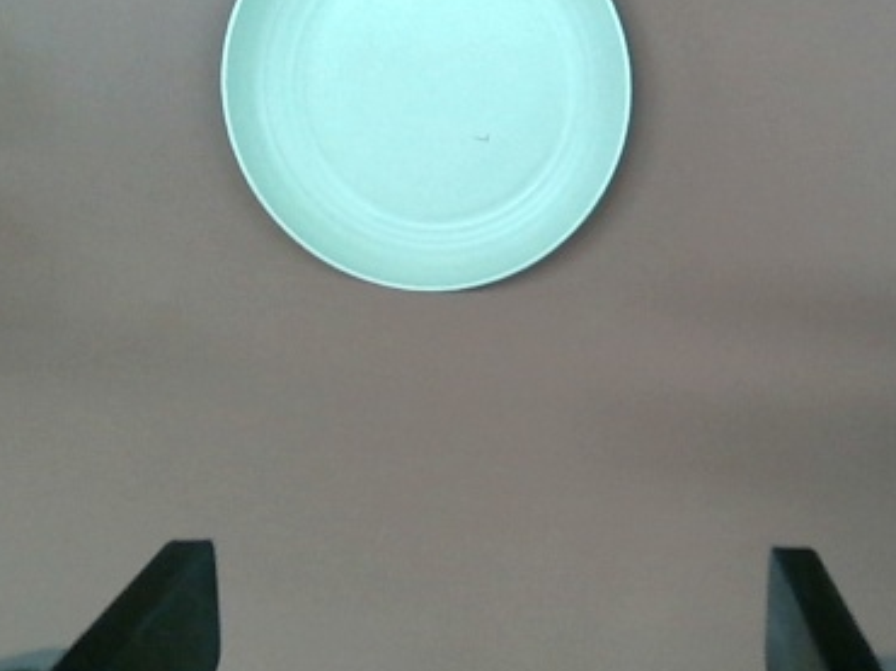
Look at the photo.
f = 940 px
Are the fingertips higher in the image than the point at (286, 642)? Yes.
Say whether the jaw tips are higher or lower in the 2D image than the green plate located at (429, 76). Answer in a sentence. The jaw tips are lower in the 2D image.
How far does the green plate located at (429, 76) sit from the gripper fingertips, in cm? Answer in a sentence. Measured from the fingertips, the green plate located at (429, 76) is 40.7 centimeters away.
